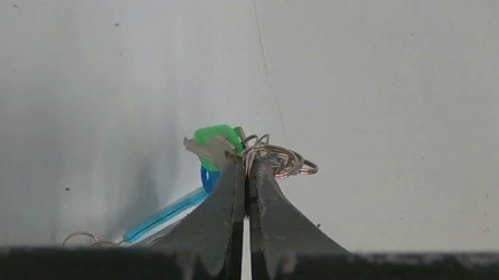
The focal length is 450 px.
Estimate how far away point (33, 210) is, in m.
0.253
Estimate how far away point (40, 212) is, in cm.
25.4
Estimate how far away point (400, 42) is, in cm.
39.9
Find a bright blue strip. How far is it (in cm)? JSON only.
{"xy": [173, 206], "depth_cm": 27.6}
